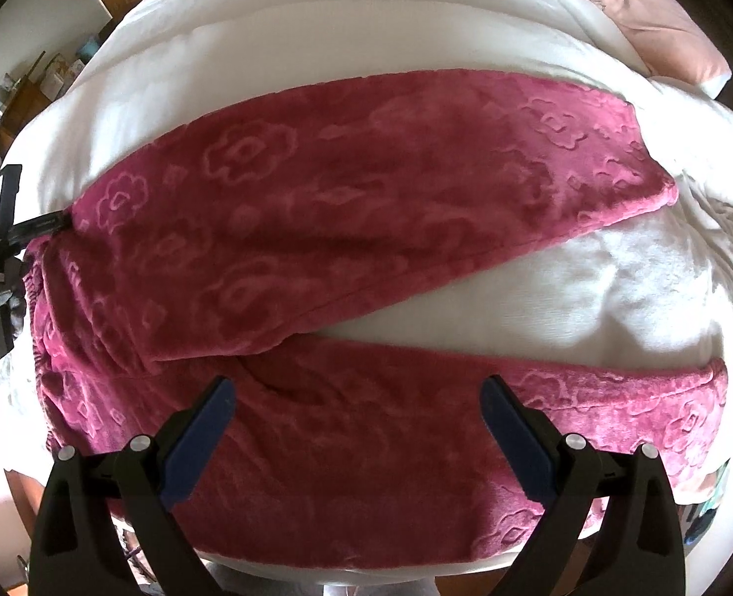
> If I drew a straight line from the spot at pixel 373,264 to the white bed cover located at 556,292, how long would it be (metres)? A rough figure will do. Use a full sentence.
The real-world distance between the spot at pixel 373,264 and the white bed cover located at 556,292 is approximately 0.17 m.
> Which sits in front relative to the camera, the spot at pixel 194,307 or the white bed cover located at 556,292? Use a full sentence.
Between the spot at pixel 194,307 and the white bed cover located at 556,292, the one that comes first in depth is the spot at pixel 194,307.
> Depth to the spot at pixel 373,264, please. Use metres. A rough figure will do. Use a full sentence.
In camera coordinates, the spot at pixel 373,264 has a depth of 0.23 m.
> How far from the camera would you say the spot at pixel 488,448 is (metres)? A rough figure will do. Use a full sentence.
The camera is separated from the spot at pixel 488,448 by 0.23 m.
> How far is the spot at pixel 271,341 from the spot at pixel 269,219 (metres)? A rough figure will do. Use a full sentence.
Measured point to point, the spot at pixel 271,341 and the spot at pixel 269,219 are 0.10 m apart.
